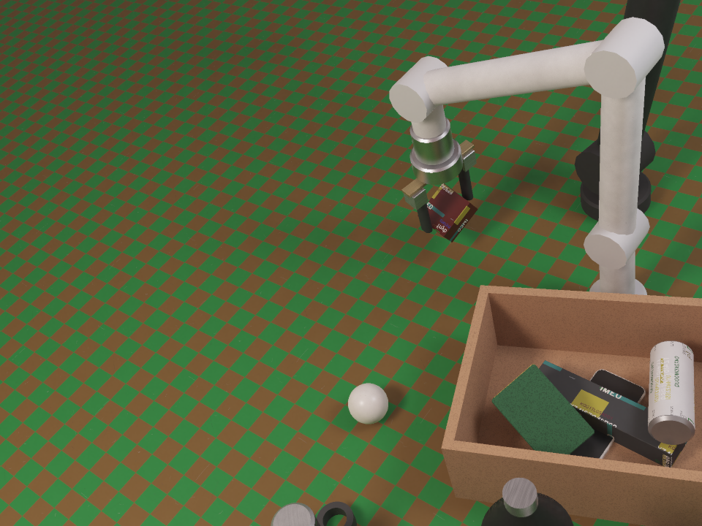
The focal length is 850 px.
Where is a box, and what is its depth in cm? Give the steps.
Pixel: (612, 415)
Edge pixels: (599, 431), (618, 394)
Size in the image = √((618 - 599)² + (431 - 394)²) = 42 px
Actual size ≈ 5.4 cm
Distance = focal length × actual size / size in the image = 850 × 5.4 / 42 = 109.3 cm
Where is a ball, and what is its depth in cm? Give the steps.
Pixel: (368, 403)
Edge pixels: (368, 383), (368, 424)
Size in the image = 424 - 383 = 41 px
Actual size ≈ 5.5 cm
Distance = focal length × actual size / size in the image = 850 × 5.5 / 41 = 114.0 cm
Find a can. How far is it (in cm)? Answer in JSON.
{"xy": [671, 393], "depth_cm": 103.5}
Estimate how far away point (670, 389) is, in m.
1.04
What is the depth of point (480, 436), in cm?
115.2
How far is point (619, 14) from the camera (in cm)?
175.8
